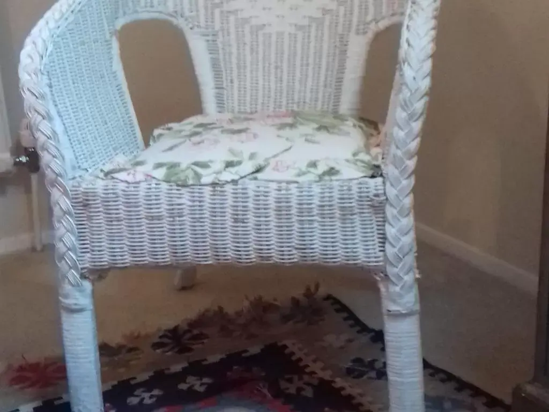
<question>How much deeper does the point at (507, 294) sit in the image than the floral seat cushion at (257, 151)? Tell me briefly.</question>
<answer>Approximately 0.53 m.</answer>
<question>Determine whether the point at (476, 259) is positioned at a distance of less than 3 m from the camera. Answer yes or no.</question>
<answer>Yes.</answer>
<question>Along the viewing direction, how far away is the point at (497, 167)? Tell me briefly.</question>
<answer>2.02 m from the camera.</answer>
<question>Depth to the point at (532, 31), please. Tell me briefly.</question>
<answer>Looks like 1.86 m.</answer>
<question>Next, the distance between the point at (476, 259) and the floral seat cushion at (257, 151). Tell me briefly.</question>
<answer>It's about 0.83 m.</answer>
